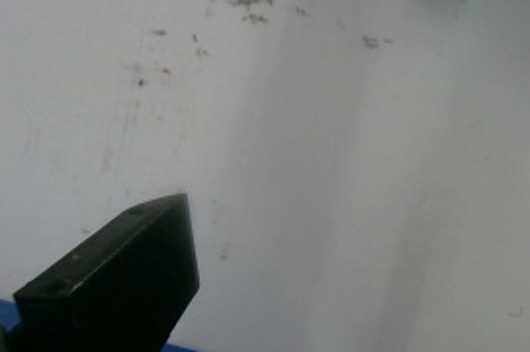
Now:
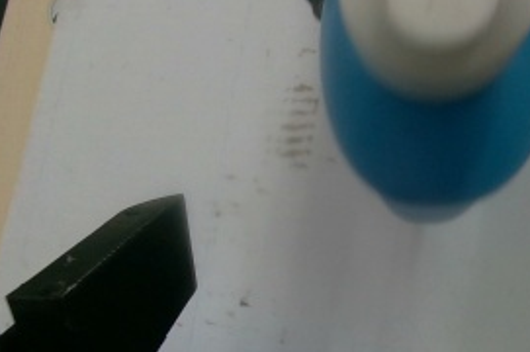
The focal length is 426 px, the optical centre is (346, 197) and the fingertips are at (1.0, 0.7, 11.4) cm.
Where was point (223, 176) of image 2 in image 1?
[150, 31]
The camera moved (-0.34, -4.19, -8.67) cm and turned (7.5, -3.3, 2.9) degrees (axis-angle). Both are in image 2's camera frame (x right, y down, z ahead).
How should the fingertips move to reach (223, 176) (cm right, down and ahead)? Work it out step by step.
Match in image 1: (150, 31)
Lens distortion: small
With the camera's turn undone = (150, 31) rotated by (-7.5, 3.3, -2.9) degrees = (180, 104)
Parallax in y = 104 - 176 = -72 px
Pixels from centre = 104 - 197 = -93 px
Depth = (focal length * move down - pixels from centre * move ahead) / parallax = (426 * (-4.19) - (-93) * (-8.67)) / (-72) = (-1784.94 - 806.31) / (-72) = -2591.25 / (-72) = 36.0 cm
Right of the camera = (x - centre x) * depth / focal length = (223 - 346) * 36.0 / 426 = -10.4 cm
Down from the camera = (y - centre y) * depth / focal length = (176 - 197) * 36.0 / 426 = -1.8 cm
Offset = (right, down, depth) - fingertips = (-10.4, -1.8, 36.0) - (1.0, 0.7, 11.4) = (-11.4, -2.5, 24.6) cm
Would closing now pinch that exact spot? no
